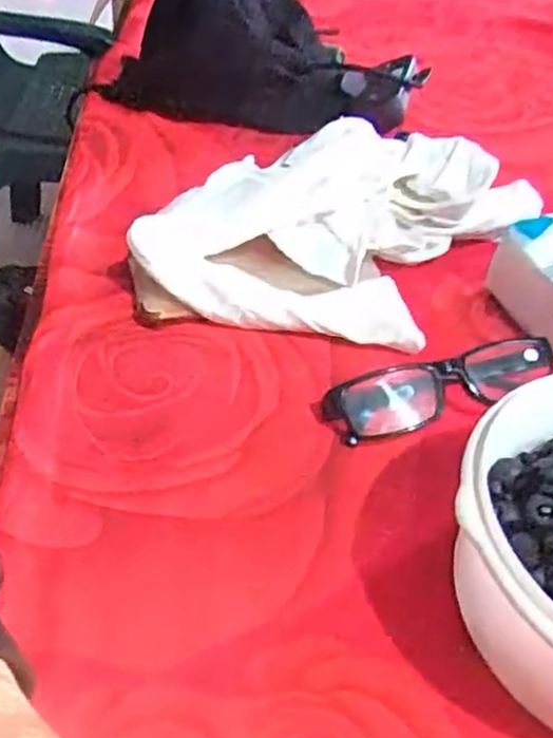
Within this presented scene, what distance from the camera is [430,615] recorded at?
328 millimetres

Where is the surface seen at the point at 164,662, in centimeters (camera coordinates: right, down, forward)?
(-4.7, 12.2, 29.4)

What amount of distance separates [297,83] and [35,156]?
0.483 m

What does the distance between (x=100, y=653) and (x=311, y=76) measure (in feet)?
1.737

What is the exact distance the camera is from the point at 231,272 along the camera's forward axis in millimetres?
466

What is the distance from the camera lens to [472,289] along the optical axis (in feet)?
1.670

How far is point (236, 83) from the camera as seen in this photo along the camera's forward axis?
644mm

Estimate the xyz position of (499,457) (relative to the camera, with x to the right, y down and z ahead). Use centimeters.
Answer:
(10.3, 4.2, 34.7)

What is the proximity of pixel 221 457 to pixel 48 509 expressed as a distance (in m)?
0.091

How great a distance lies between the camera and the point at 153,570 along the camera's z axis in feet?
1.064

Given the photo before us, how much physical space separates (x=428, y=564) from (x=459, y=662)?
49mm

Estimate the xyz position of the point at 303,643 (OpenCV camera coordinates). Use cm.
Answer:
(1.1, 11.9, 31.2)

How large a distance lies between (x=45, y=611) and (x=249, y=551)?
0.097 m

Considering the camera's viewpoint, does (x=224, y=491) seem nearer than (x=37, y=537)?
No

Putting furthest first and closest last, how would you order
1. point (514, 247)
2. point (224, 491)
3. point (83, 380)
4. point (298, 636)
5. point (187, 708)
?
point (514, 247), point (83, 380), point (224, 491), point (298, 636), point (187, 708)

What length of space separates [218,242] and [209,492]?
186 millimetres

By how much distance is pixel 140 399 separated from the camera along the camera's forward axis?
39.8 cm

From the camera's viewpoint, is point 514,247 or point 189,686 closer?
point 189,686

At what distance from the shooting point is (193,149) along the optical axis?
0.672m

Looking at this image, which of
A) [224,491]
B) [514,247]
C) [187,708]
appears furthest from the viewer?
[514,247]

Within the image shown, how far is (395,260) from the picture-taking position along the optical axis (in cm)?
51.5

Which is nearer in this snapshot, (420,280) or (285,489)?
(285,489)

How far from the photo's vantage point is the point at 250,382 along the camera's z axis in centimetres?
41.7
